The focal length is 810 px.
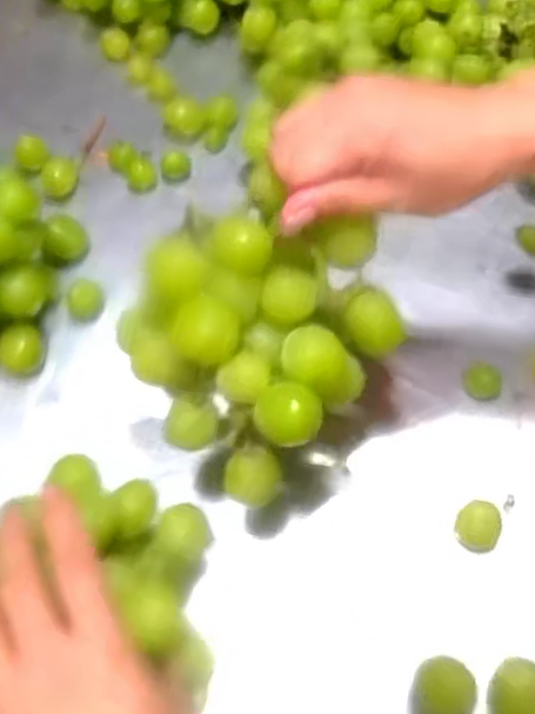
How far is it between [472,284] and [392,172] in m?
0.19

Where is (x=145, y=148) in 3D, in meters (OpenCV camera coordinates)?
(-0.098, -0.169, 0.629)

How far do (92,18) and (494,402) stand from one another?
0.47 meters

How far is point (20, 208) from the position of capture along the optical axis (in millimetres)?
442

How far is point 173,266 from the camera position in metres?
0.34

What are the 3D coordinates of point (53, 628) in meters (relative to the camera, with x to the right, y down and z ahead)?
(-0.086, 0.105, 0.349)

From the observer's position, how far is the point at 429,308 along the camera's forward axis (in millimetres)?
505

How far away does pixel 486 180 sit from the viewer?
346mm

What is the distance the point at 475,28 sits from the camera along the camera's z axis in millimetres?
524

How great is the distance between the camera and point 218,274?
1.134 ft

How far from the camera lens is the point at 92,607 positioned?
14.05 inches

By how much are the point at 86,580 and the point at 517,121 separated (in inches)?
10.51

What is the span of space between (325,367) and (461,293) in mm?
189

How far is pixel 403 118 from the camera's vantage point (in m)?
0.33

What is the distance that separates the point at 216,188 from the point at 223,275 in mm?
225

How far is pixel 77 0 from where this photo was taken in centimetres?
66.9

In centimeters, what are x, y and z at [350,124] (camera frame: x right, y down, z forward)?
(3.5, -9.9, 32.9)

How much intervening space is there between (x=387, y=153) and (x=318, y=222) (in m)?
0.04
